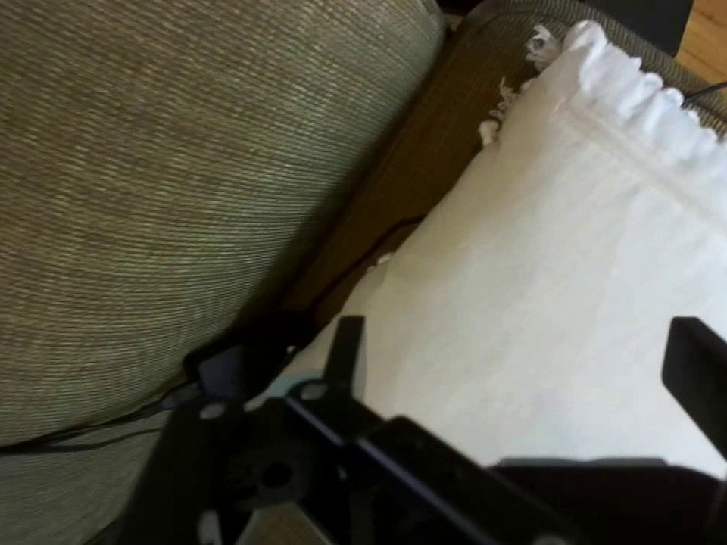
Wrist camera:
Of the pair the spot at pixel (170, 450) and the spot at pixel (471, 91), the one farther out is the spot at pixel (471, 91).
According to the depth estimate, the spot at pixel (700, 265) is three hundred four millimetres from the camera.
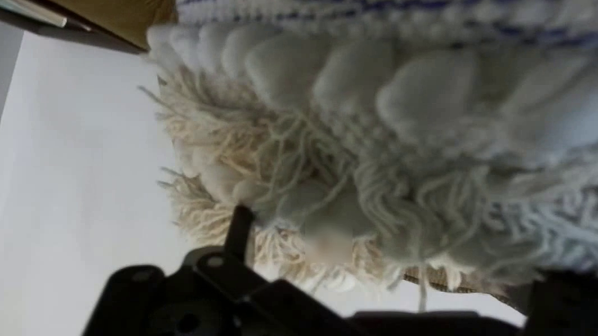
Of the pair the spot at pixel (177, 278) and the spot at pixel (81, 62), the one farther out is the spot at pixel (81, 62).
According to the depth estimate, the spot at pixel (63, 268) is eight hundred nine millimetres from the camera.
